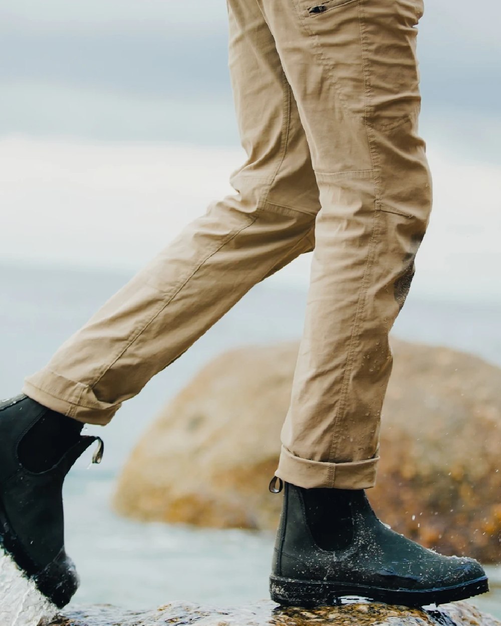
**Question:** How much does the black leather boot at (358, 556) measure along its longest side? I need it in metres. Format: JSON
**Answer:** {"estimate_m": 0.30}

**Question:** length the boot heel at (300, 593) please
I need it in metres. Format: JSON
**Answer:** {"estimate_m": 0.10}

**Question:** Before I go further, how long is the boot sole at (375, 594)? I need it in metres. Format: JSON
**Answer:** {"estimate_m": 0.30}

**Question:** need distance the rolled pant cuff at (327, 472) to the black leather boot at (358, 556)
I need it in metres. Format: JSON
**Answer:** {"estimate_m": 0.14}

